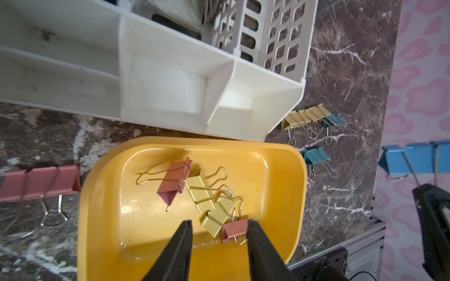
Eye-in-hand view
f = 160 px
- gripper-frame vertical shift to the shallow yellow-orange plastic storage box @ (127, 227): 0.080 metres down
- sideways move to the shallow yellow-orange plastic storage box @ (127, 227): 0.107 metres to the left
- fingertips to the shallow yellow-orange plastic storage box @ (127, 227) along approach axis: 0.058 metres
